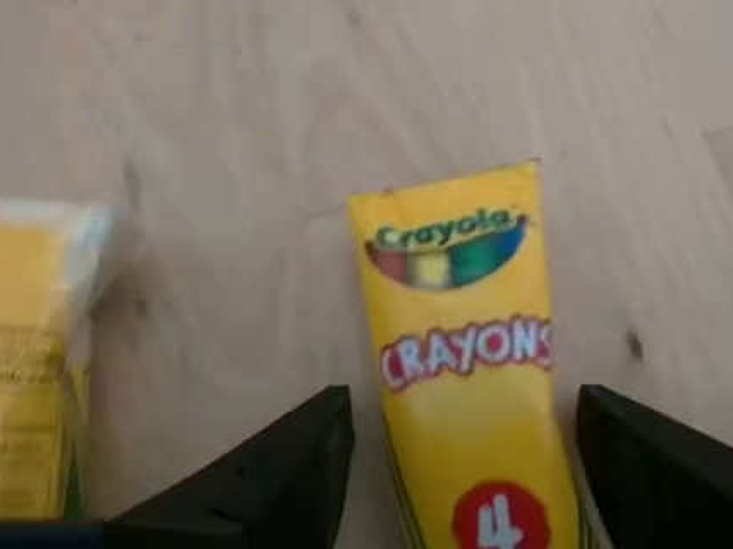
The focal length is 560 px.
Pointing the fingers straight at the yellow packet at pixel (x=447, y=234) calls for a shift of 0.00 metres left and 0.04 metres up.
